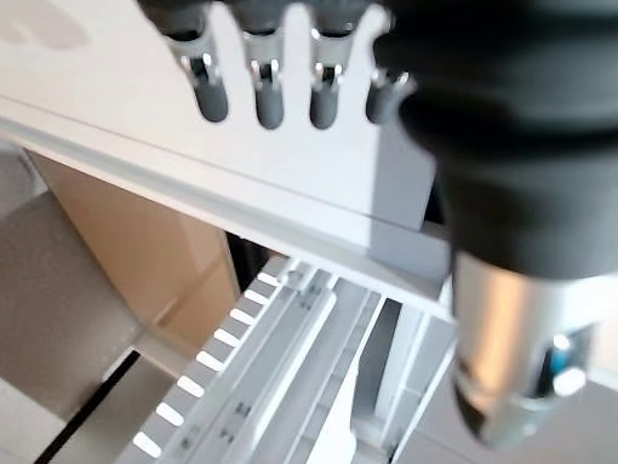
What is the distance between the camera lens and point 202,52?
5.55 inches

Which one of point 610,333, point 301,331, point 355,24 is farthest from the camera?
point 301,331

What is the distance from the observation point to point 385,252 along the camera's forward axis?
37.2cm

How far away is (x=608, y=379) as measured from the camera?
12.77 inches

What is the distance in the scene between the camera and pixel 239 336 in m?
0.456

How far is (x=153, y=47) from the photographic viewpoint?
0.355m

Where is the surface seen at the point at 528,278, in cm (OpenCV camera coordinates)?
(3.7, 0.8, 6.5)

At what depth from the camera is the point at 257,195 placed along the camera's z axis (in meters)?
0.418

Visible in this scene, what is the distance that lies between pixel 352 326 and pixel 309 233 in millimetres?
127

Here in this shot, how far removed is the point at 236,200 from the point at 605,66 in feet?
1.361

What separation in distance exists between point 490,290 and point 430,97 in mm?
37

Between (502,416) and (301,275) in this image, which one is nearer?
(502,416)

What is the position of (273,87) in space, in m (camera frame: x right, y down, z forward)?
(-0.017, -0.067, 0.176)

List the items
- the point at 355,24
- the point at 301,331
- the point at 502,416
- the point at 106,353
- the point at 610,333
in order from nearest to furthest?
the point at 502,416 < the point at 355,24 < the point at 610,333 < the point at 301,331 < the point at 106,353

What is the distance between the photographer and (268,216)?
43.0 cm

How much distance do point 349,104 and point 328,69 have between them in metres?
0.111

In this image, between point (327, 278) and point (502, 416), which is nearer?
point (502, 416)

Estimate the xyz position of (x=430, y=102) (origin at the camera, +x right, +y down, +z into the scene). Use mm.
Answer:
(20, -21, 63)

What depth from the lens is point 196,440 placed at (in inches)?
14.36

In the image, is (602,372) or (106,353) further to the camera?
(106,353)

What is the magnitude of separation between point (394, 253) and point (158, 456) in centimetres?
29.3

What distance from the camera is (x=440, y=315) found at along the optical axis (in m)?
0.357

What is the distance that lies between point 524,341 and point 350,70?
235 mm
